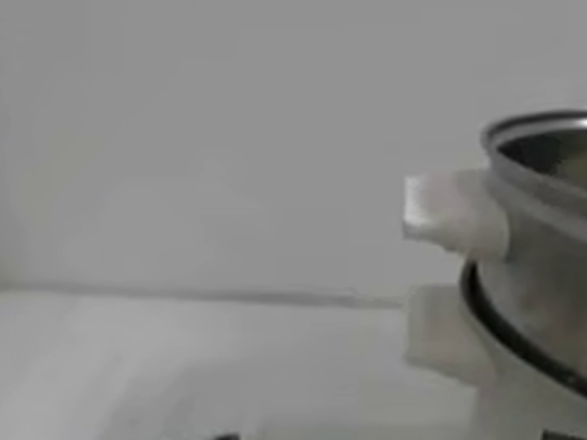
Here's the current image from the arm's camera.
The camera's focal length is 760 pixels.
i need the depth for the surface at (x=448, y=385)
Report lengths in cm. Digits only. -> 56.4
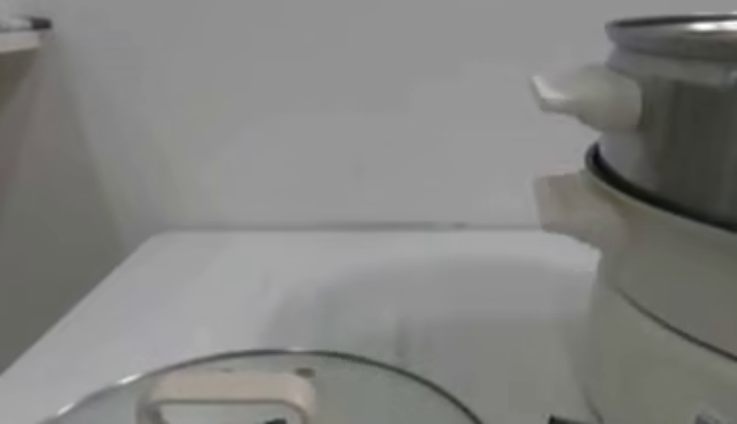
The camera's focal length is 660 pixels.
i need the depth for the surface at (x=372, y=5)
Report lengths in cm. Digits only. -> 64.6
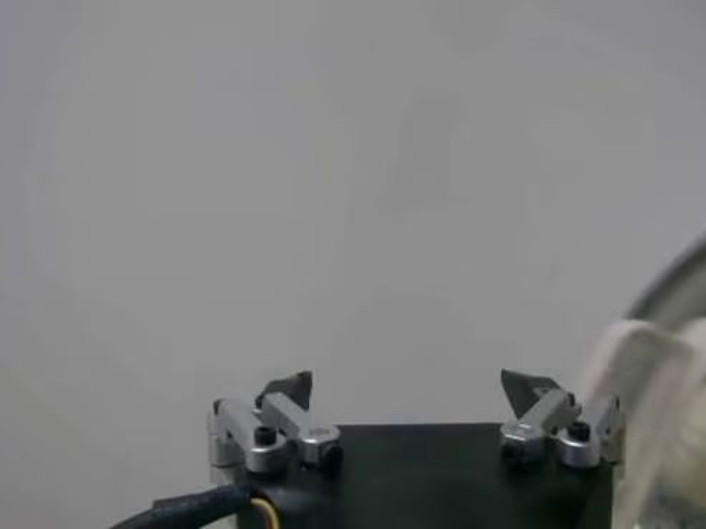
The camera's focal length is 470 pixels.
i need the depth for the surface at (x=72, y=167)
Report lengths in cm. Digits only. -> 61.9
